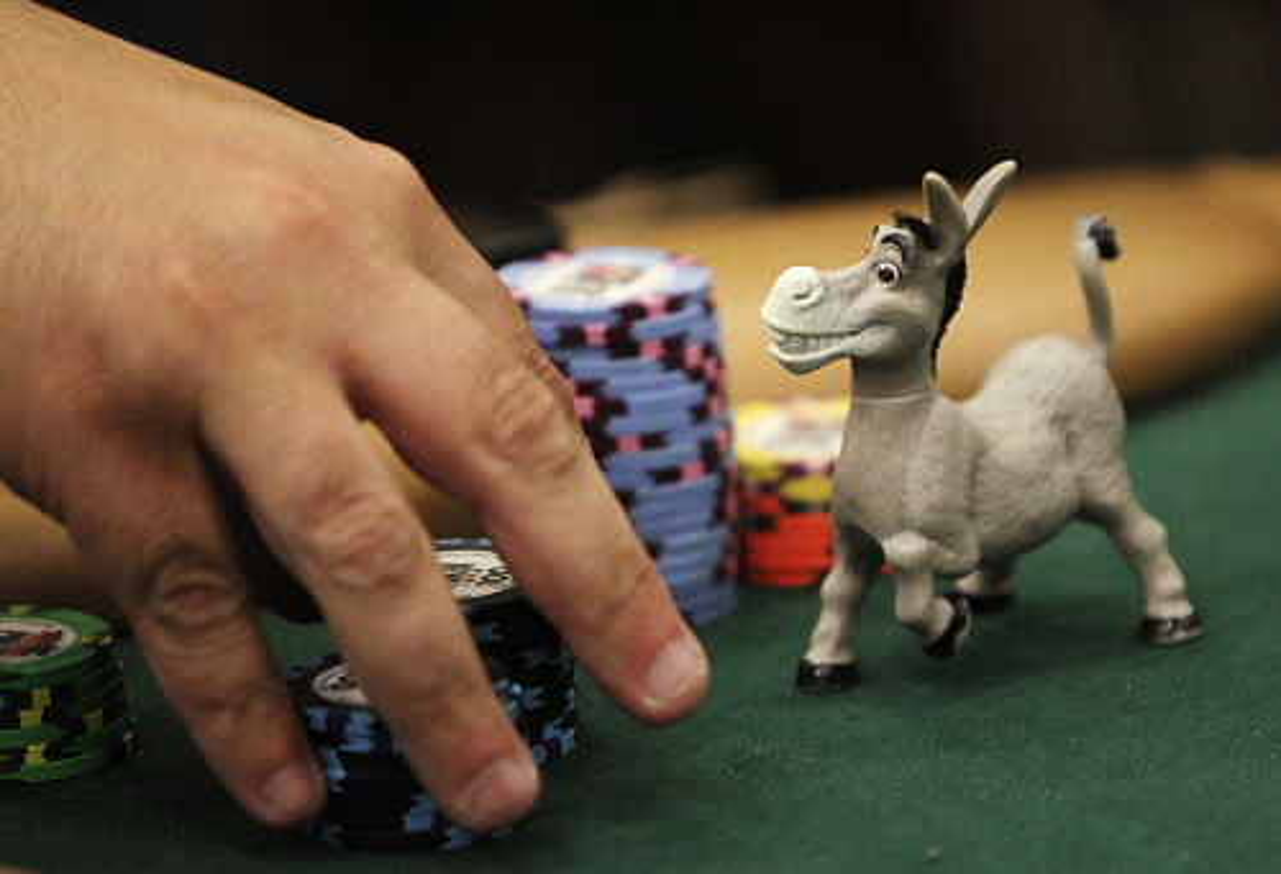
Q1. At what distance from the camera does the blue poker chip near 603,283 appear? Round it. Answer in a sentence.
A1. The depth is 0.53 meters.

Q2. What distance is the donkey figurine near 962,449 from the camera at? Round it. Tell me briefly.
A2. Estimated at 0.46 meters.

Q3. Which one is closer up, point 1223,437 or point 400,278? Tell me briefly.
A3. Point 400,278, by the look of it.

Q4. how far apart point 400,278 and the donkey figurine near 962,449
Round it. Tell me briefly.
A4. approx 0.12 meters

Q5. How far is point 201,652 from where the picture was taken? Round it. Tell me briefly.
A5. About 0.39 meters.

Q6. How far away does point 331,724 sit from the point where this was shot? Round it. Answer in a sentence.
A6. The camera is 0.41 meters from point 331,724.

